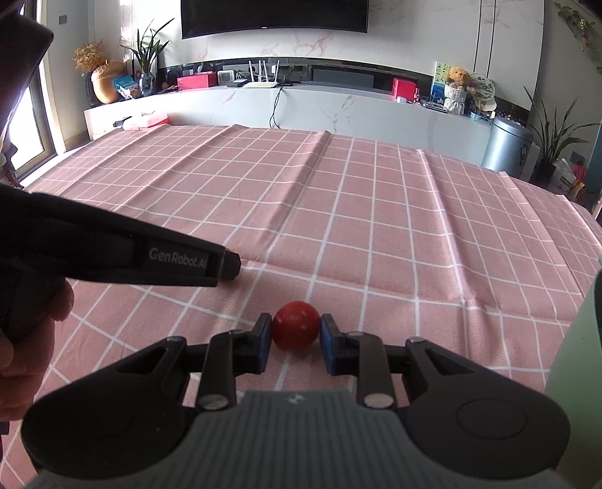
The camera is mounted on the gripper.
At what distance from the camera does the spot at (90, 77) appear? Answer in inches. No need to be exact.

60

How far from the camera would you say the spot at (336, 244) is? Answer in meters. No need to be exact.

0.23

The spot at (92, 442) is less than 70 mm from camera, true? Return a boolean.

true

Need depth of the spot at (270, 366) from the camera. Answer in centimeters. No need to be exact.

15

